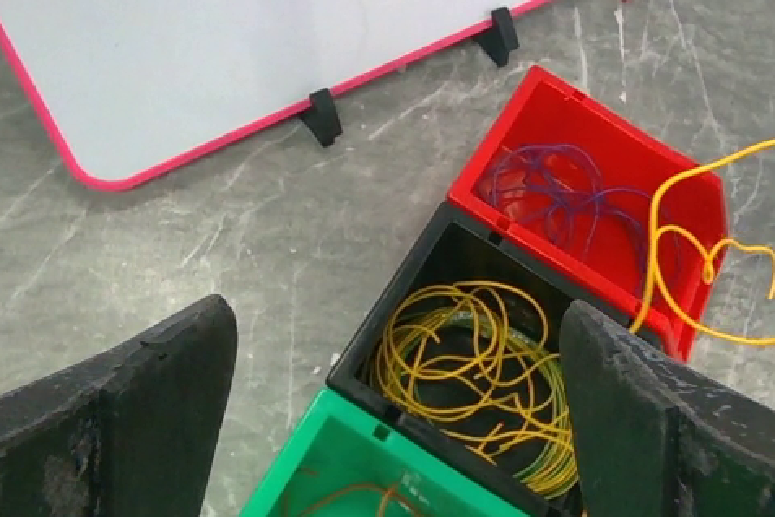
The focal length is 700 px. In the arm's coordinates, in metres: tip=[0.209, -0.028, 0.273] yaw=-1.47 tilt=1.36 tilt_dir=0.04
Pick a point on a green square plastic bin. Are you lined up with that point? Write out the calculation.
Green square plastic bin: at (343, 452)
Spot straight below the gripper: (303, 446)
Error right in the image ≈ 0.025 m
Error up in the image ≈ 0.005 m
Image right, in the arm's axes = (cos(yaw), sin(yaw)) = (cos(-1.47), sin(-1.47)) = (0.101, -0.995)
Image up, in the arm's axes = (-sin(yaw), cos(yaw)) = (0.995, 0.101)
Move = error right × image right + error up × image up = 0.025 × (0.101, -0.995) + 0.005 × (0.995, 0.101) = (0.008, -0.024) m
Target = tip + move = (0.209, -0.028) + (0.008, -0.024) = (0.217, -0.052) m
Length of the move = √(0.008² + (-0.024)²) = 0.025 m
Lined up (within 0.02 m)? 0.025 ≥ 0.02, so no
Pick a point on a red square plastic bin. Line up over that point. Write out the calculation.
Red square plastic bin: at (592, 244)
Spot straight below the gripper: (303, 446)
Error right in the image ≈ 0.193 m
Error up in the image ≈ 0.154 m
Image right, in the arm's axes = (cos(yaw), sin(yaw)) = (cos(-1.47), sin(-1.47)) = (0.101, -0.995)
Image up, in the arm's axes = (-sin(yaw), cos(yaw)) = (0.995, 0.101)
Move = error right × image right + error up × image up = 0.193 × (0.101, -0.995) + 0.154 × (0.995, 0.101) = (0.173, -0.176) m
Target = tip + move = (0.209, -0.028) + (0.173, -0.176) = (0.382, -0.204) m
Length of the move = √(0.173² + (-0.176)²) = 0.247 m
Lined up to begin with (within 0.02 m)? 0.247 ≥ 0.02, so no
